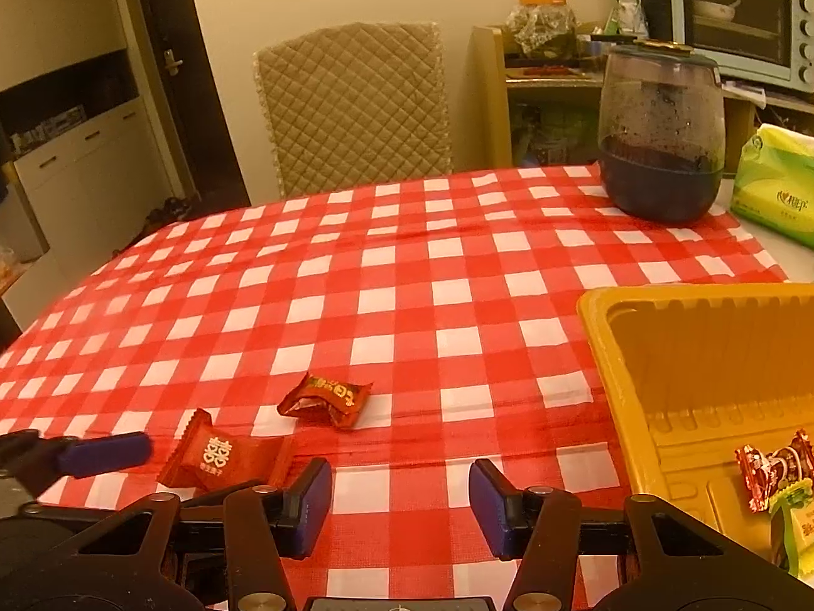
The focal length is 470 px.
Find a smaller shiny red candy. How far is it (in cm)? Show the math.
Location: (328, 400)
Endpoints: (287, 394), (362, 409)
Size in the image = √((362 - 287)² + (409 - 394)²) = 76 px
Actual size ≈ 4.3 cm
Depth = focal length · actual size / size in the image = 470 · 4.3 / 76 = 26.6 cm
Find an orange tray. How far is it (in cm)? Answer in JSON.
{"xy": [615, 349], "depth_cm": 17.6}
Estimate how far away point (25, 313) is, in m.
1.621
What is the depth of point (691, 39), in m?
0.701
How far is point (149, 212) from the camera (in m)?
2.561
